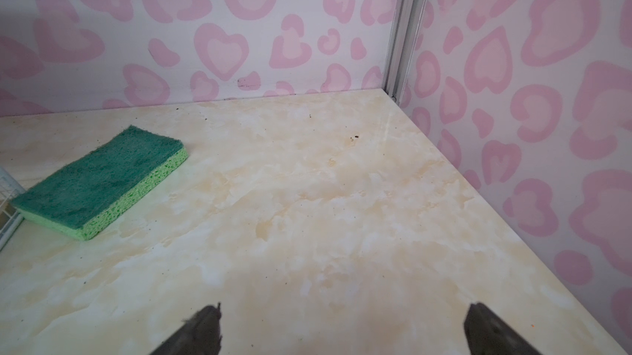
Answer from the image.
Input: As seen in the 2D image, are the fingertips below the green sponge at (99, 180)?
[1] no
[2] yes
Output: 2
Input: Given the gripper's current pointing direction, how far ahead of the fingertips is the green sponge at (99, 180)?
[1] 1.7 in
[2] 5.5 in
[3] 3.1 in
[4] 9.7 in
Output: 2
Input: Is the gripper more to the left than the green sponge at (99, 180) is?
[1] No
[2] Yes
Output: 1
